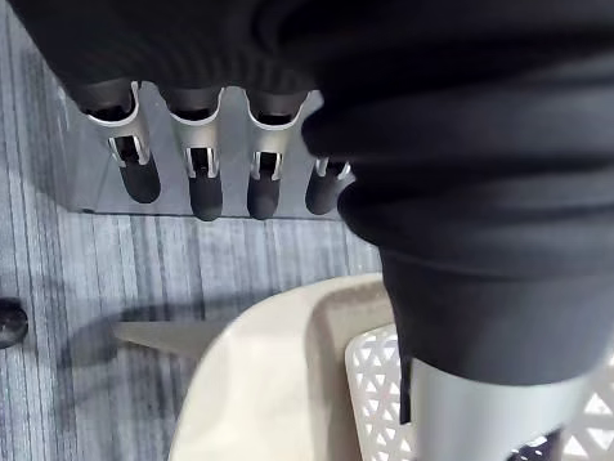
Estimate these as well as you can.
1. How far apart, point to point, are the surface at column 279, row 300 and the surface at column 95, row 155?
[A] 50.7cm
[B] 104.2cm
A
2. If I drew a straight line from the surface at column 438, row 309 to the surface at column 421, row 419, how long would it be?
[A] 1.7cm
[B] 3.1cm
B
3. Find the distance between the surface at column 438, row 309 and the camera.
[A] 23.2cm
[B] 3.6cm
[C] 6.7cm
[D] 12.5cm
C
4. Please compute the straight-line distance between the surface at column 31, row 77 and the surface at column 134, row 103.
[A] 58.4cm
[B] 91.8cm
A
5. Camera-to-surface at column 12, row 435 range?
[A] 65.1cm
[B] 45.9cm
B
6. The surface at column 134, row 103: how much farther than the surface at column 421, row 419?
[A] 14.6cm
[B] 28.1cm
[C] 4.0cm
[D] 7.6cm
C
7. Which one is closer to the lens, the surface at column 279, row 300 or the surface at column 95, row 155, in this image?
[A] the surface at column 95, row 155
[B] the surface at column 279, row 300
B
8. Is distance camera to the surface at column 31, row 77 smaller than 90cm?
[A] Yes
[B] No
A
